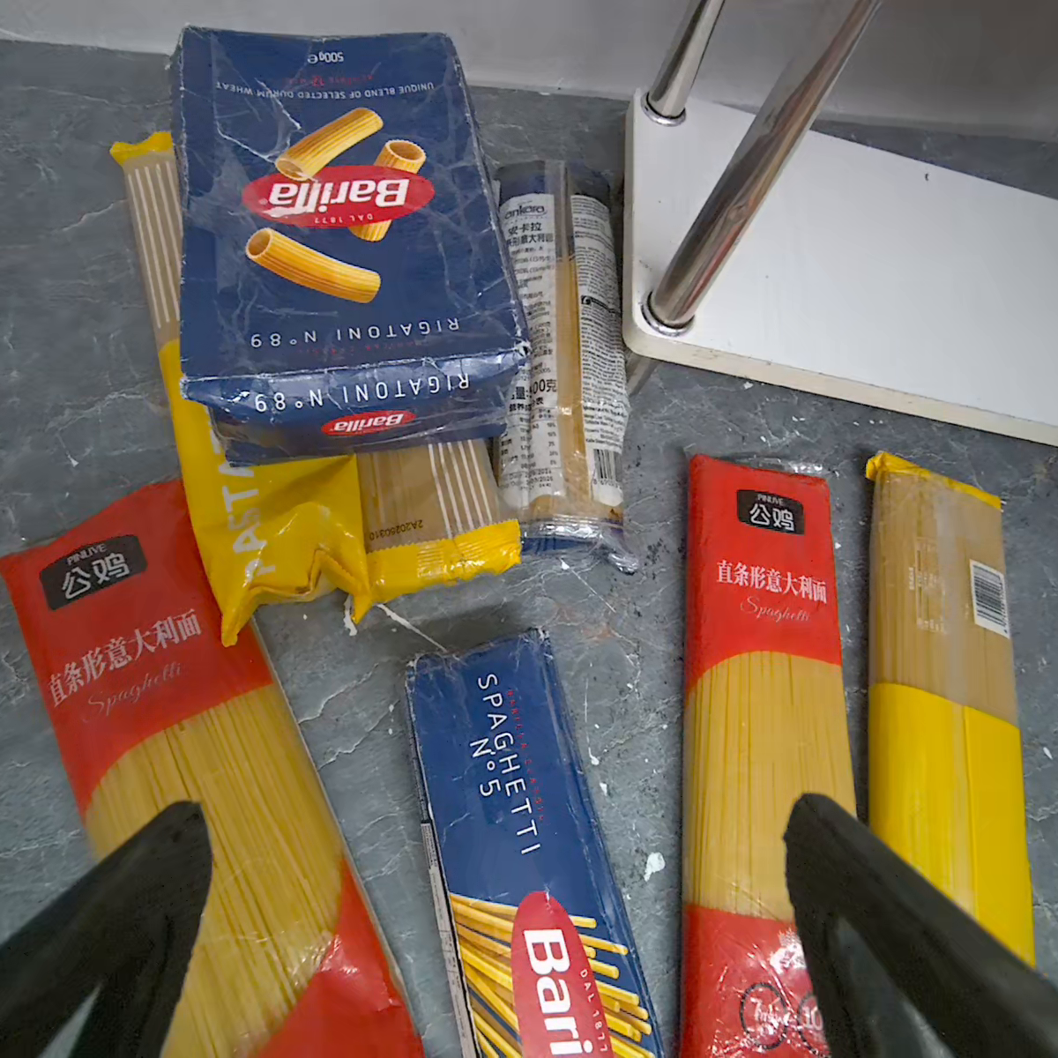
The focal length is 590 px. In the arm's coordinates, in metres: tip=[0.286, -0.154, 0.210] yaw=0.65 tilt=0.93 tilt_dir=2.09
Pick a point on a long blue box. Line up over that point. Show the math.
Long blue box: at (507, 779)
Where the gripper would land: (425, 824)
Gap right in the image: about 0.033 m
Gap up in the image: about 0.015 m
Image right, in the arm's axes = (cos(yaw), sin(yaw)) = (cos(0.65), sin(0.65)) = (0.796, 0.605)
Image up, in the arm's axes = (-sin(yaw), cos(yaw)) = (-0.605, 0.796)
Move = gap right * image right + gap up * image up = 0.033 * (0.796, 0.605) + 0.015 * (-0.605, 0.796) = (0.017, 0.032) m
Target = tip + move = (0.286, -0.154) + (0.017, 0.032) = (0.303, -0.122) m
Distance to move = sqrt(0.017^2 + 0.032^2) = 0.036 m
Lined up already (within 0.02 m)? 0.036 >= 0.02, so no
